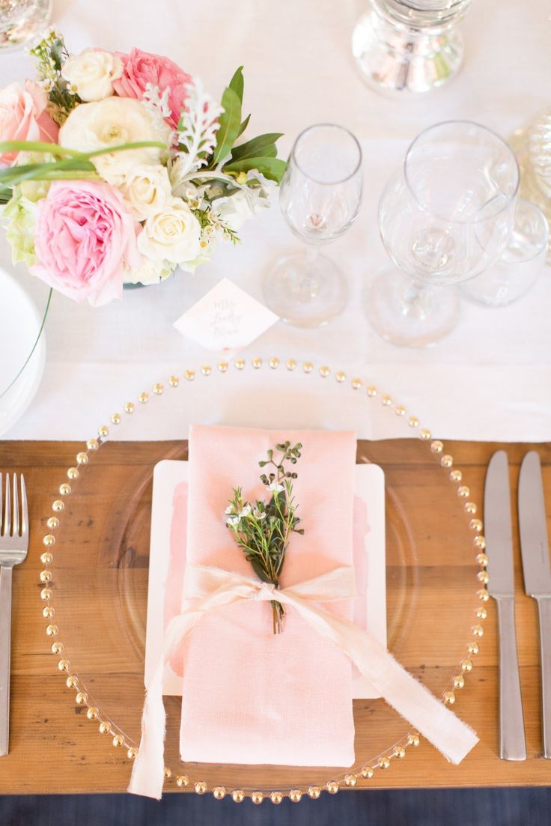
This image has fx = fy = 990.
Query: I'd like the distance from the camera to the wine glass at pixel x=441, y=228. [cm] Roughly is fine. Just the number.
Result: 70
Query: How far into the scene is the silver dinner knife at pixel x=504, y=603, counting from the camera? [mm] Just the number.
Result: 739
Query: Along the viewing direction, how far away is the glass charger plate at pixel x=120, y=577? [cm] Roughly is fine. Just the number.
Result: 73
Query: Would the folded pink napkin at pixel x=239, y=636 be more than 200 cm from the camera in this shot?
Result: no
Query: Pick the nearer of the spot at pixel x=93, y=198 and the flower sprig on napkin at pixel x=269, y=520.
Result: spot at pixel x=93, y=198
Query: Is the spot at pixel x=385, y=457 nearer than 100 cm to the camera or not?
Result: yes
